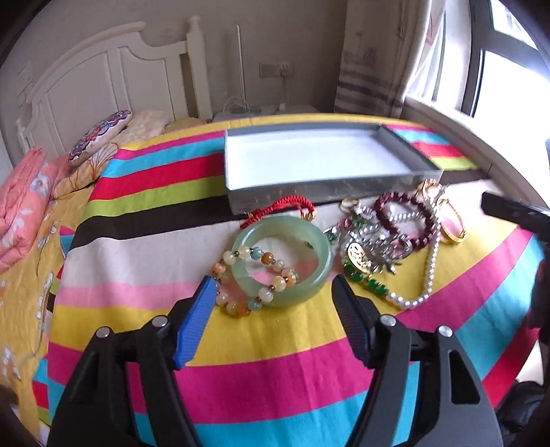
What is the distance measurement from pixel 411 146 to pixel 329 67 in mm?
933

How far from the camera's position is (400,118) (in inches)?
23.77

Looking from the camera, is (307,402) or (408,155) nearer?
(307,402)

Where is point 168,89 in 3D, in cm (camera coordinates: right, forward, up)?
(-52.9, 80.0, 68.5)

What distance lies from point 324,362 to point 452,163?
0.467 meters

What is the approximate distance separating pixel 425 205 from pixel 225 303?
0.240 meters

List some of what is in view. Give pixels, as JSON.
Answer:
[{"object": "jade bangle", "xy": [281, 258]}, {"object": "red cord", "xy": [282, 206]}, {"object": "pastel bead bracelet", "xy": [256, 275]}, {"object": "green-stone chain", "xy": [370, 279]}]

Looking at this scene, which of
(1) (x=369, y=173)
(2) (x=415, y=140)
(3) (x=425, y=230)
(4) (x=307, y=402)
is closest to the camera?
(4) (x=307, y=402)

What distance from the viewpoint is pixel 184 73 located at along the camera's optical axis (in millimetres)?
769

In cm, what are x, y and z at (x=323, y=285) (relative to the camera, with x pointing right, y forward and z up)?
(3.7, 15.3, -4.5)

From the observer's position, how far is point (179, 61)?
710mm

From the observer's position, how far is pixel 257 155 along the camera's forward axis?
0.303 m

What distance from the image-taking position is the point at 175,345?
0.210ft

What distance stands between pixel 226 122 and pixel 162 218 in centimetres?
29.6

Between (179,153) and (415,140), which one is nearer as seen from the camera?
(179,153)

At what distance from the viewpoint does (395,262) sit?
0.540ft

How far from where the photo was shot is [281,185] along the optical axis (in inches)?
7.82

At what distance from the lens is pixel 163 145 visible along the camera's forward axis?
1.194ft
